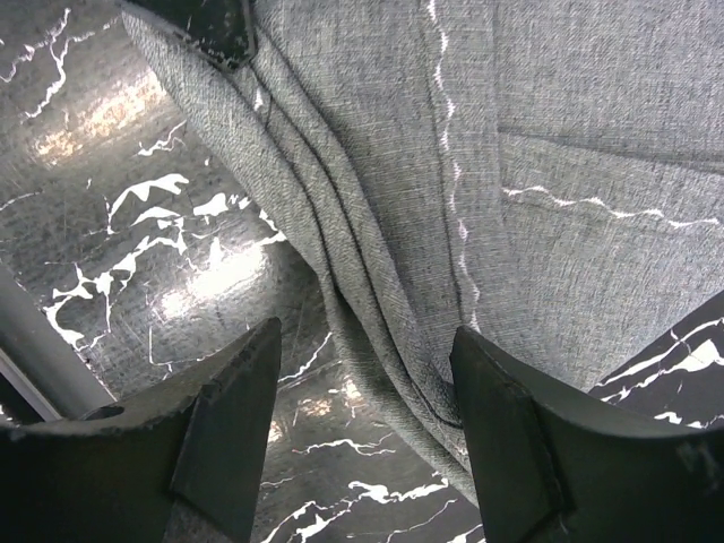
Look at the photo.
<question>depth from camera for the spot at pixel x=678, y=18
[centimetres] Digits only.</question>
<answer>17.5</answer>
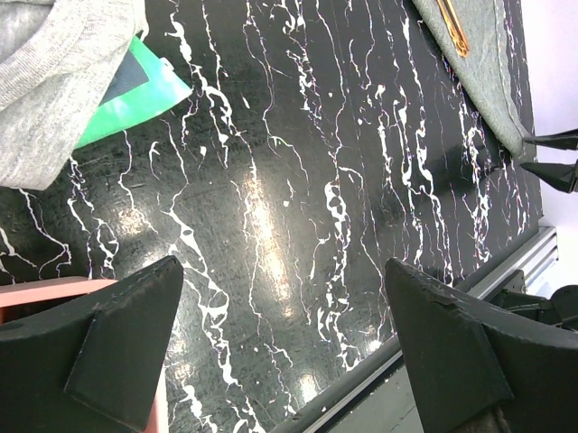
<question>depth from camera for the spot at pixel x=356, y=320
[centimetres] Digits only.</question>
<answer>38.6</answer>
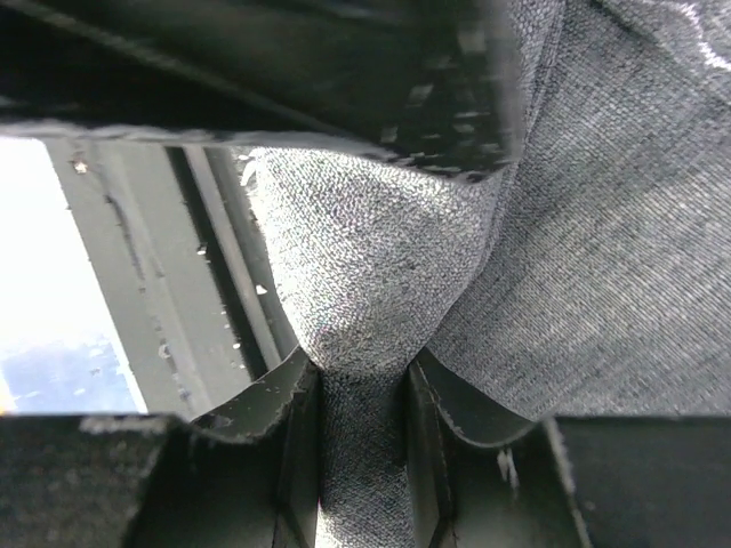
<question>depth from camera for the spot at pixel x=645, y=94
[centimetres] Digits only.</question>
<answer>10.3</answer>
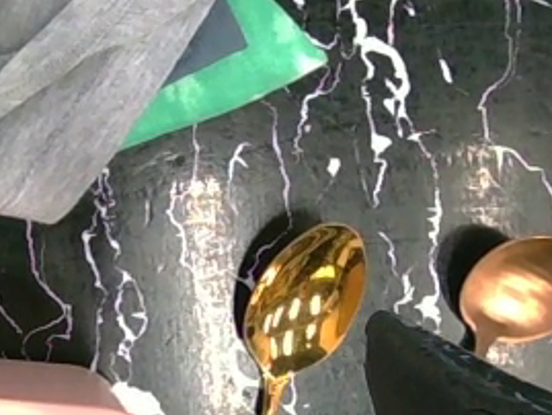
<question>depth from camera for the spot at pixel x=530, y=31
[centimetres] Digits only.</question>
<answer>34.4</answer>
